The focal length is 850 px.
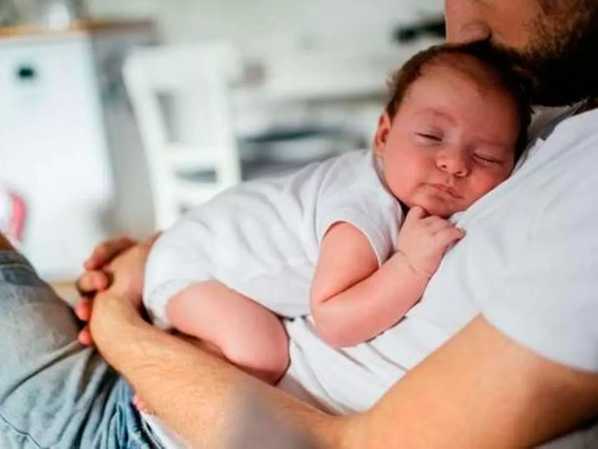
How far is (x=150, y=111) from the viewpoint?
2666 millimetres

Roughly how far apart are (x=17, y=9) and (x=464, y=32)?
9.02ft

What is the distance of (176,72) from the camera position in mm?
2678

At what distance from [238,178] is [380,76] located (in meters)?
0.56

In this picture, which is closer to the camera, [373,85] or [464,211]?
[464,211]

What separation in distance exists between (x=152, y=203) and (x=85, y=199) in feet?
0.97

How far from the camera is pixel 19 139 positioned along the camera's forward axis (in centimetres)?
281

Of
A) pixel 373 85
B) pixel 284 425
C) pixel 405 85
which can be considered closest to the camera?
pixel 284 425

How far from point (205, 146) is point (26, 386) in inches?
86.5

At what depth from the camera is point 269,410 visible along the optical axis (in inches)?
26.6

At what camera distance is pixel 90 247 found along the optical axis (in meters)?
2.97

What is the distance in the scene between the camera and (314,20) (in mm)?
3306

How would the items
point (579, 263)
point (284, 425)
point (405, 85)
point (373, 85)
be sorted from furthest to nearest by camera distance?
point (373, 85)
point (405, 85)
point (284, 425)
point (579, 263)

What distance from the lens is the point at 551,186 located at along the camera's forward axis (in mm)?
581

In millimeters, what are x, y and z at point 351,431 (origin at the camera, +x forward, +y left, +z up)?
(635, -39, -155)

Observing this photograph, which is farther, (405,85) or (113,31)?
(113,31)

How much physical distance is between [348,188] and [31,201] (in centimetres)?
233

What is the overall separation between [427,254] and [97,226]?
8.13 feet

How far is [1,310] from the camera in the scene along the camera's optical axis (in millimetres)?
825

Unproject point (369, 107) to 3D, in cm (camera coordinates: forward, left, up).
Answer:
(295, -25, 41)

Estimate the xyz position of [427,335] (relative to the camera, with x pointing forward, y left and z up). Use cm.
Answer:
(67, -10, -9)

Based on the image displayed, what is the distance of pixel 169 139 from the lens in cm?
312

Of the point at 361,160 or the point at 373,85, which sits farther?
the point at 373,85
